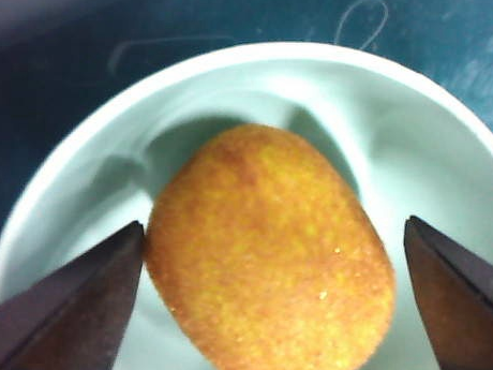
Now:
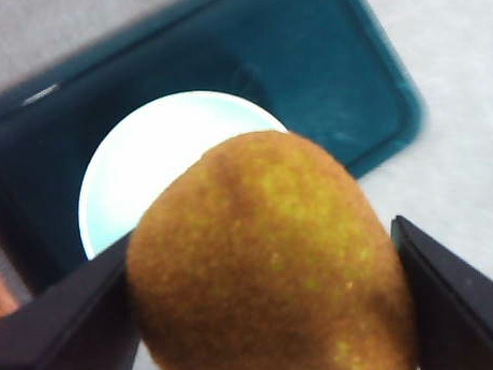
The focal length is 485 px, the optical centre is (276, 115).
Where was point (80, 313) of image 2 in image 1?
on the gripper
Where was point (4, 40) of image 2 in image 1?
out of view
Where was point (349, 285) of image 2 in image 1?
moved
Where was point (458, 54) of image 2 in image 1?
out of view
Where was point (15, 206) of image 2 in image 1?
out of view
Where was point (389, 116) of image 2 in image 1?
out of view
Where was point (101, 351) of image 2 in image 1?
on the gripper
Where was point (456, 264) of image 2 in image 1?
on the gripper
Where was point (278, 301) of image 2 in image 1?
moved
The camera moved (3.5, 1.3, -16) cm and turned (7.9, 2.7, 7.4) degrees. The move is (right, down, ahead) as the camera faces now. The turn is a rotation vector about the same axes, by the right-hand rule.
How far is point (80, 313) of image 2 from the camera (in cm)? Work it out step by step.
In image 1: it moves with the camera, so can't triangulate
Depth ≈ 8.3 cm
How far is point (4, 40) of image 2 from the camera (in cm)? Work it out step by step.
In image 1: out of view, so can't triangulate
Depth ≈ 29.9 cm
